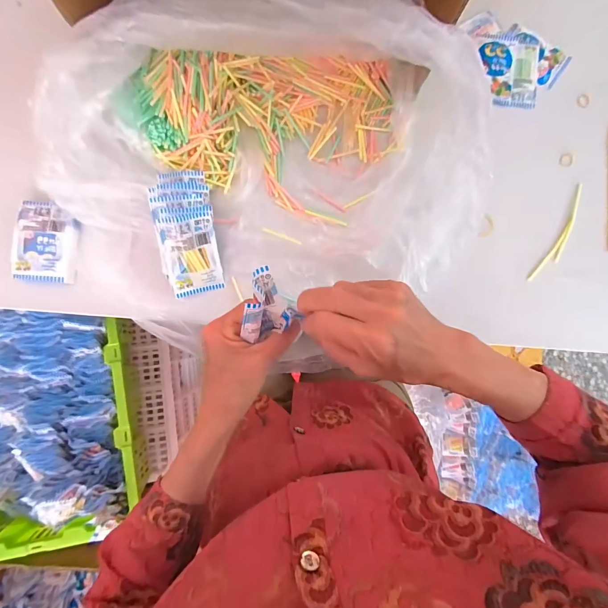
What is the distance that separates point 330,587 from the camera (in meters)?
0.231

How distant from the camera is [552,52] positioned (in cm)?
53.5

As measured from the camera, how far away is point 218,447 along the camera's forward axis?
1.026 ft

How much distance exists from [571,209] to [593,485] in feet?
1.395

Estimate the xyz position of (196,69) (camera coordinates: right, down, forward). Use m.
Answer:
(-0.138, -0.301, 0.437)

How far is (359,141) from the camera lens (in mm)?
495

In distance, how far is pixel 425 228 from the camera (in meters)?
0.455

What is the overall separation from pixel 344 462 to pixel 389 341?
0.635 ft

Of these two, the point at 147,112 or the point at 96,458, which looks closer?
the point at 147,112

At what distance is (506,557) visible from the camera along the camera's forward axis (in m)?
0.222

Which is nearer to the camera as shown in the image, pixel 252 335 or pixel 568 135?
pixel 252 335

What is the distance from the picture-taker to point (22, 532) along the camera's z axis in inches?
23.73

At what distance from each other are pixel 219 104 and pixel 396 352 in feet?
1.344

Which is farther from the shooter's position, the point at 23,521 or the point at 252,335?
the point at 23,521

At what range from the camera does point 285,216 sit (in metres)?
0.464

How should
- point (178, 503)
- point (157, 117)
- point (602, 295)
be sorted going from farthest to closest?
point (602, 295)
point (157, 117)
point (178, 503)

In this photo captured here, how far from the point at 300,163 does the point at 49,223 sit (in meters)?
0.342

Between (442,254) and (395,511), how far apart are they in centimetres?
31.0

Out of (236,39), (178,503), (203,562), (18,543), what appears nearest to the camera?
(203,562)

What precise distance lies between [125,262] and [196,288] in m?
0.099

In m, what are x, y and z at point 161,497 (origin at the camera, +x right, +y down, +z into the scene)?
(-0.130, 0.177, 0.310)

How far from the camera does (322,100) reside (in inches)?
19.37

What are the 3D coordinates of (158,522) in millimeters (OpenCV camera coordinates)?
(-130, 196, 305)
